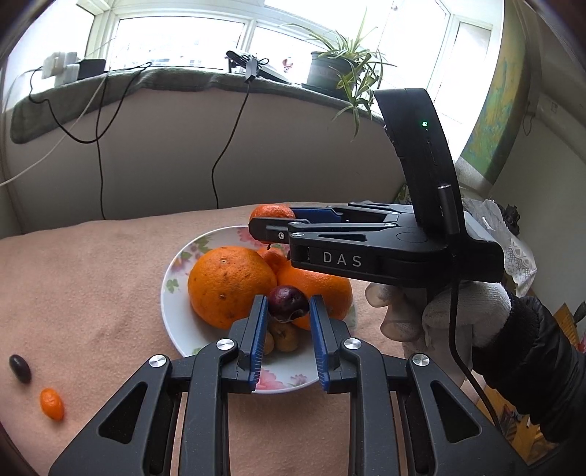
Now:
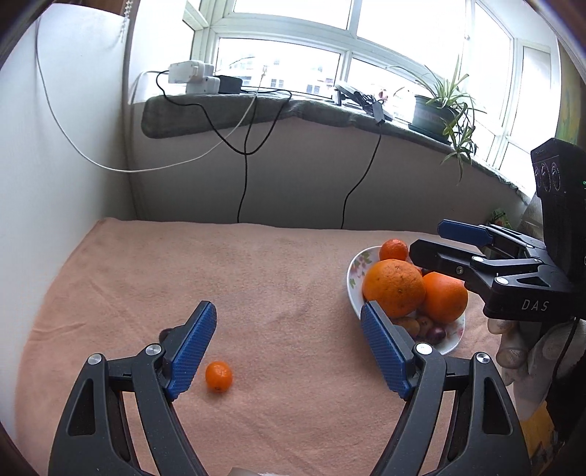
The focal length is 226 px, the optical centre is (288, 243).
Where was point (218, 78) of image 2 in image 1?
[78, 64]
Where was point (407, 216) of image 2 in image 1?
[299, 185]
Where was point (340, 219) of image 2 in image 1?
[212, 194]
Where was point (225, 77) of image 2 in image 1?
[87, 61]
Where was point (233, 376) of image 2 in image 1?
[65, 404]
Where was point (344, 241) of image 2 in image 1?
[193, 225]
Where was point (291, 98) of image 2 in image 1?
[145, 69]
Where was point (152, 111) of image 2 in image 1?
[18, 115]
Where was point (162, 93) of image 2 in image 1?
[28, 94]
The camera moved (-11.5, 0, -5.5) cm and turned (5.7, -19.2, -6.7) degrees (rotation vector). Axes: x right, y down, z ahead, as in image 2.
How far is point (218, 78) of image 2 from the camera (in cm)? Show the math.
In image 1: (78, 64)
Lens distortion: too large to triangulate
Estimated depth ≈ 34.5 cm
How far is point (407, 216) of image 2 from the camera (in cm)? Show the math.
In image 1: (299, 185)
Lens distortion: too large to triangulate
Estimated depth ≈ 56.5 cm
